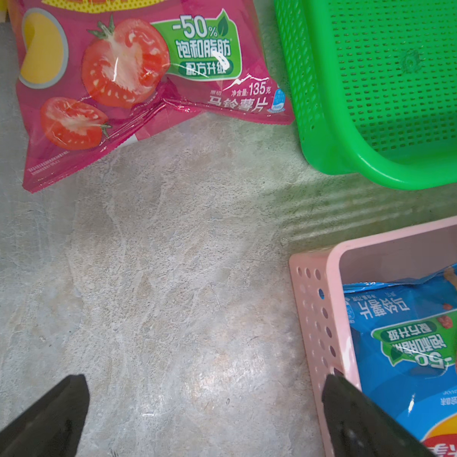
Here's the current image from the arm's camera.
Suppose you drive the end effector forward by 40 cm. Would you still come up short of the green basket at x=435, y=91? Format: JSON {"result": false}
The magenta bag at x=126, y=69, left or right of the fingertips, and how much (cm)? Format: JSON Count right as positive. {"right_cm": -4.8}
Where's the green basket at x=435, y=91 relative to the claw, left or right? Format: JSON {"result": "right"}
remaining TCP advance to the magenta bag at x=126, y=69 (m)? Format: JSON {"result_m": 0.117}
